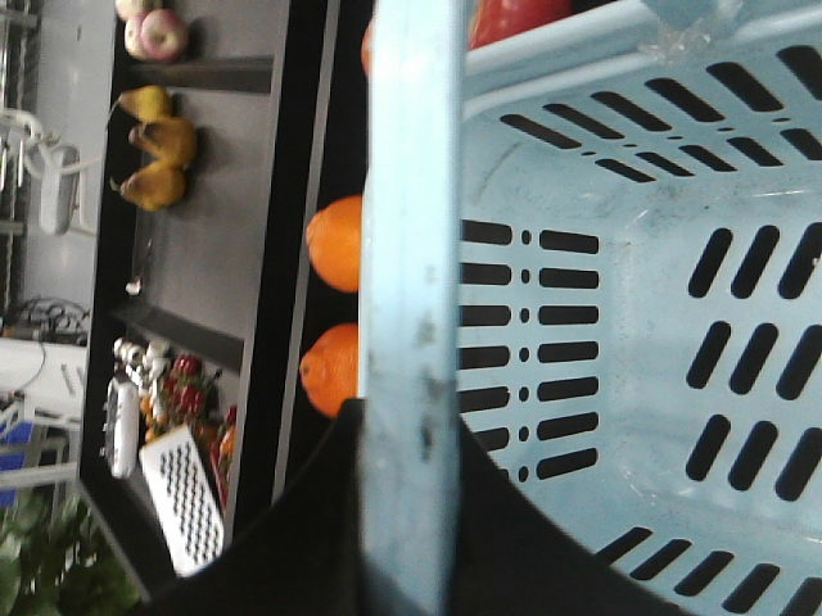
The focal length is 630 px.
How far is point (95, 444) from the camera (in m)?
1.293
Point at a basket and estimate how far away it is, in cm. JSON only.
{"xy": [637, 291], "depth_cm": 31.6}
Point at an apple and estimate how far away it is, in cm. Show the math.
Position in the image: (163, 32)
Endpoints: (140, 35), (188, 35)
Size in the image = 188 - 140 = 48 px
True size ≈ 7.7 cm
Distance from the camera = focal length × true size / size in the image = 630 × 7.7 / 48 = 101.1 cm
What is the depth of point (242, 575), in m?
0.067
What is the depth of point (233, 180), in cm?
94.9
